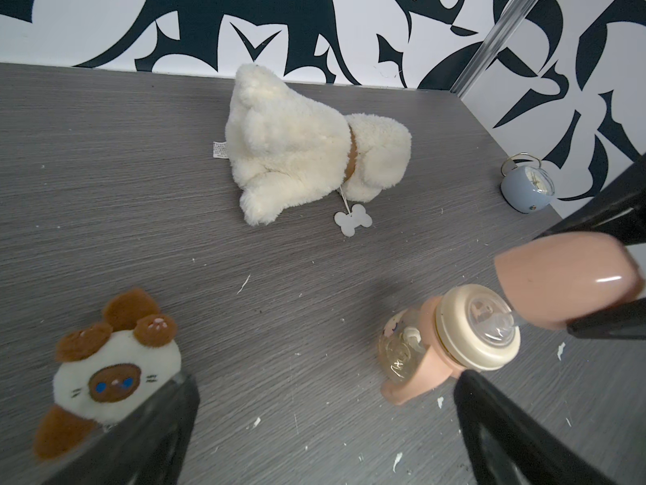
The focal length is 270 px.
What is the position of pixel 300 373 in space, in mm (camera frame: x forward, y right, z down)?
(262, -21, 116)

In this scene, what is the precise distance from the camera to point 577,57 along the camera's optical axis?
57.1 centimetres

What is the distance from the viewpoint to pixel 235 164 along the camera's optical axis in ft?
1.036

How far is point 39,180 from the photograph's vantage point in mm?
267

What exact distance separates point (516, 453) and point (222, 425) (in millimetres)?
222

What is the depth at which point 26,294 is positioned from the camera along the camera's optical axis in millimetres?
221

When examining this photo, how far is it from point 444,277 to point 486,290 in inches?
6.87

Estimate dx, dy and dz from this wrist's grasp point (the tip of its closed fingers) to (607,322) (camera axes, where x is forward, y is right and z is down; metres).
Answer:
(0.040, 0.143, -0.009)

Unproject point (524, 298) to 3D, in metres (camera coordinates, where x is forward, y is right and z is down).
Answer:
(0.154, 0.113, 0.029)

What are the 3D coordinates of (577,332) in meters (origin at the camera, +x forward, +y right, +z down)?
(0.147, 0.136, 0.045)

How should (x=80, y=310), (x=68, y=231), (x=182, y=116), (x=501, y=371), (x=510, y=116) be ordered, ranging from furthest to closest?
1. (x=510, y=116)
2. (x=182, y=116)
3. (x=501, y=371)
4. (x=68, y=231)
5. (x=80, y=310)

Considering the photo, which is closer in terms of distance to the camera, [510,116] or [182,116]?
[182,116]

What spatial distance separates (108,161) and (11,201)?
86 millimetres

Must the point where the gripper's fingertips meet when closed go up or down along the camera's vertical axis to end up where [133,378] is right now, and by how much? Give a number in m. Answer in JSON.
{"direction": "down", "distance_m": 0.040}

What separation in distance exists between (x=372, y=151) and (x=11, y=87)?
425 mm

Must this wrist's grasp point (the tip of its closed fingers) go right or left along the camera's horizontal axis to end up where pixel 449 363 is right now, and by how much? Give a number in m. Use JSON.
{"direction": "right", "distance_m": 0.094}

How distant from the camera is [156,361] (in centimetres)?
20.0

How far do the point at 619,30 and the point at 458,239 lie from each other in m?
0.531

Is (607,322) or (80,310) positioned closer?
(607,322)

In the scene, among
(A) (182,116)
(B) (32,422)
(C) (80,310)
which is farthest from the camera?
(A) (182,116)

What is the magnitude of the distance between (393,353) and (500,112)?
751 mm

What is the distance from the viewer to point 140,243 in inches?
10.61

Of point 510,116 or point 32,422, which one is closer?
point 32,422

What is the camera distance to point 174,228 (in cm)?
28.7

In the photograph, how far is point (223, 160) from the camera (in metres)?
0.355

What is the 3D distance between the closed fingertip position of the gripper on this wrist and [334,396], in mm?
189

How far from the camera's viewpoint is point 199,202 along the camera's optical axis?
12.33 inches
